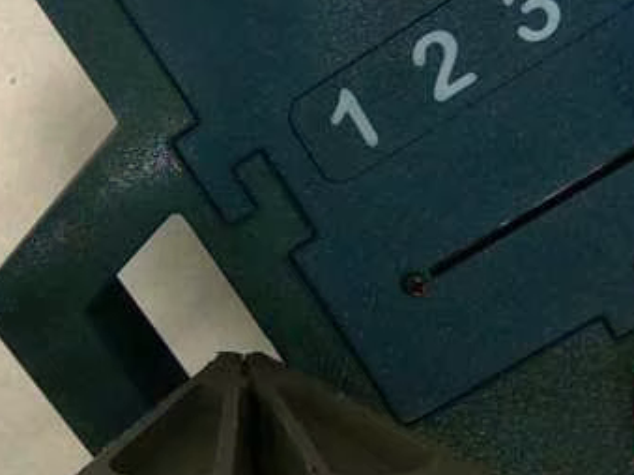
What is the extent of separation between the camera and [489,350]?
0.482 feet

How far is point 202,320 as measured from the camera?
23.1 cm

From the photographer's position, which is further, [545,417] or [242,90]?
[545,417]

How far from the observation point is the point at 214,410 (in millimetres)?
108

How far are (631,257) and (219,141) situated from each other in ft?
0.24

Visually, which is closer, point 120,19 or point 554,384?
point 120,19

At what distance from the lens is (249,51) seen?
0.13 meters

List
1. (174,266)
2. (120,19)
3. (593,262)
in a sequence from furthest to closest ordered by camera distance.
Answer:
(174,266) > (593,262) > (120,19)

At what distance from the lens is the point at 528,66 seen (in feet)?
0.44

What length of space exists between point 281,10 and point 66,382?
72 mm

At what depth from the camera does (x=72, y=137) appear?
0.712 ft

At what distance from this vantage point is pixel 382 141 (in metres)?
0.13

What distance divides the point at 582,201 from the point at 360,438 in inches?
2.52

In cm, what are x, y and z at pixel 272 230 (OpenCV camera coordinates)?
(-0.8, -0.1, 13.6)

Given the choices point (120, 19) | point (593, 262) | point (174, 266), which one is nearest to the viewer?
point (120, 19)

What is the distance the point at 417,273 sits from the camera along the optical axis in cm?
14.1

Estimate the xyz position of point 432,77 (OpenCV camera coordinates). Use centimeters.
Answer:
(1.8, -2.5, 13.2)

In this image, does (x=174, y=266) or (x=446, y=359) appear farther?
(x=174, y=266)

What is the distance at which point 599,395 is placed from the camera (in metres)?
0.15

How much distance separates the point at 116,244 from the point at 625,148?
3.34 inches

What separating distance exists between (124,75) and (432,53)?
4.9 centimetres

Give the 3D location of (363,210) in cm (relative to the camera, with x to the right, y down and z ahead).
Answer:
(0.7, -0.4, 13.7)

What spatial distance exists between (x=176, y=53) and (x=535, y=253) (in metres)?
0.07
